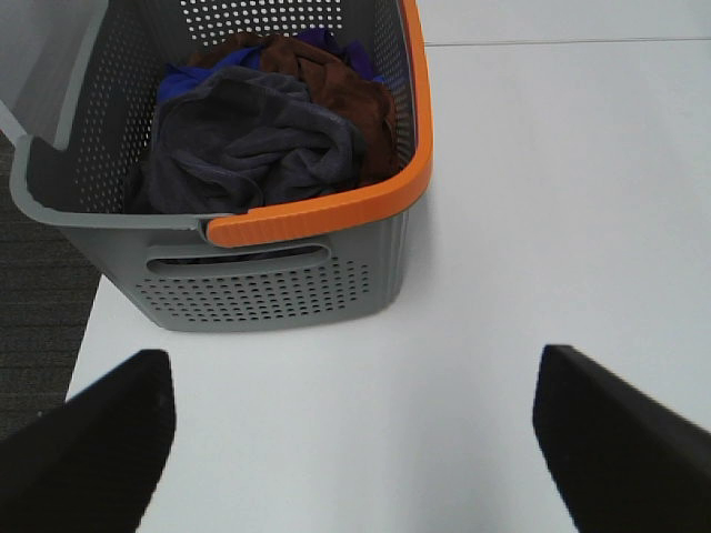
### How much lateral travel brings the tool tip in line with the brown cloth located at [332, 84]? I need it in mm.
Left 13 millimeters.

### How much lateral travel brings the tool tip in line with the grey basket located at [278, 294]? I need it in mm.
Left 51 millimeters.

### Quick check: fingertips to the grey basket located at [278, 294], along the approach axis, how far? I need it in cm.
Approximately 25.9 centimeters.

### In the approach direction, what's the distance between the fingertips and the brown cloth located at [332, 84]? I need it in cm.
Approximately 43.5 centimeters.

